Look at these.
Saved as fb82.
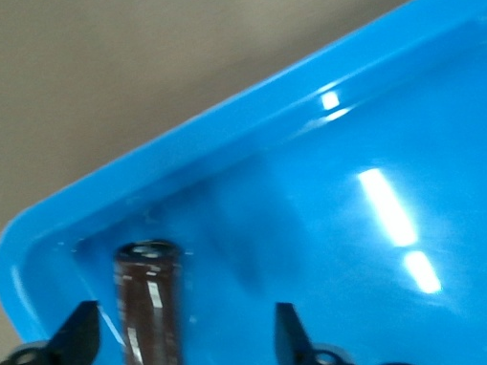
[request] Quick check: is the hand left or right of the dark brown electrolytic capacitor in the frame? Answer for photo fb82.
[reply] right
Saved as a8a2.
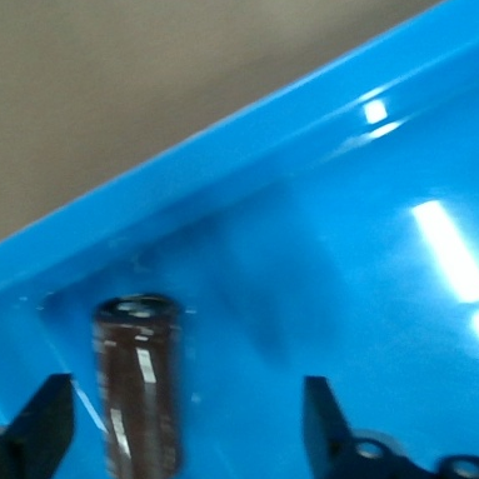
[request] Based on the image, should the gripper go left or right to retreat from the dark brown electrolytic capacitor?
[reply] right
